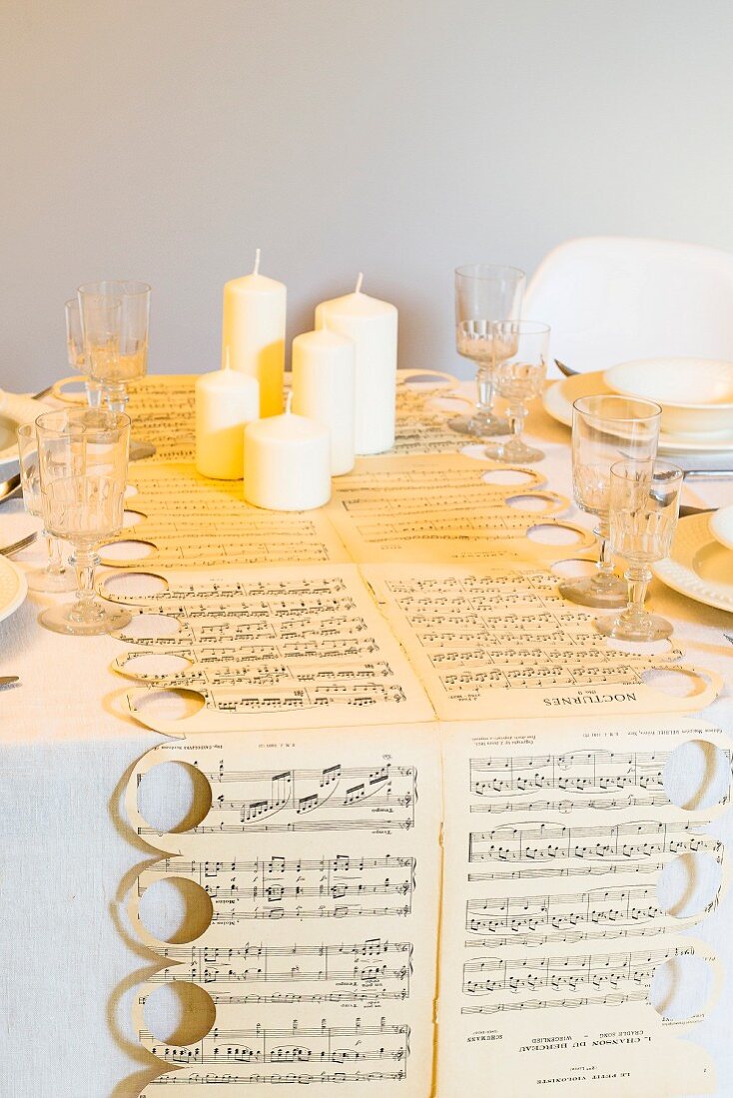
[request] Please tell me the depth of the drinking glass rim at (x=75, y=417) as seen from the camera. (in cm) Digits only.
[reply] 147.2
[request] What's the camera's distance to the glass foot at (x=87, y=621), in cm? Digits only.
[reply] 139.8
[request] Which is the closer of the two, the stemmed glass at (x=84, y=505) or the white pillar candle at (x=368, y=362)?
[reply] stemmed glass
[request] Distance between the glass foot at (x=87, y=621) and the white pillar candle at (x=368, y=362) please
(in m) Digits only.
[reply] 0.467
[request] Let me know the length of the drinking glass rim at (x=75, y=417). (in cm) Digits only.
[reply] 6.8
